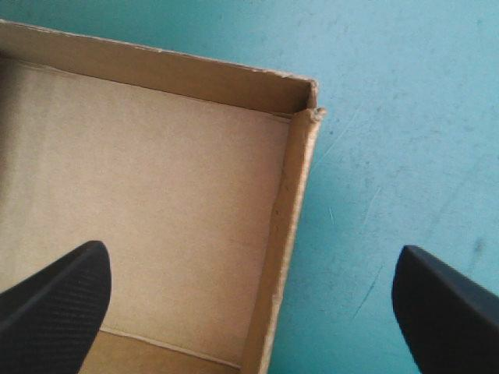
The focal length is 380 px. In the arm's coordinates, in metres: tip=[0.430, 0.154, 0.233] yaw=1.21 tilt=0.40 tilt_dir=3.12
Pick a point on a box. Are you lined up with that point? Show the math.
Box: at (168, 156)
Going straight down, the gripper lands at: (276, 223)
Offset right in the image: about -0.079 m
Offset up in the image: about 0.043 m
Image right, in the arm's axes = (cos(yaw), sin(yaw)) = (cos(1.21), sin(1.21)) = (0.353, 0.936)
Image up, in the arm's axes = (-sin(yaw), cos(yaw)) = (-0.936, 0.353)
Move = offset right * image right + offset up * image up = -0.079 * (0.353, 0.936) + 0.043 * (-0.936, 0.353) = (-0.068, -0.059) m
Goal = tip + move = (0.430, 0.154) + (-0.068, -0.059) = (0.362, 0.095) m
Length of the move = sqrt((-0.068)^2 + (-0.059)^2) = 0.090 m
Lined up (within 0.02 m)? 0.090 >= 0.02, so no
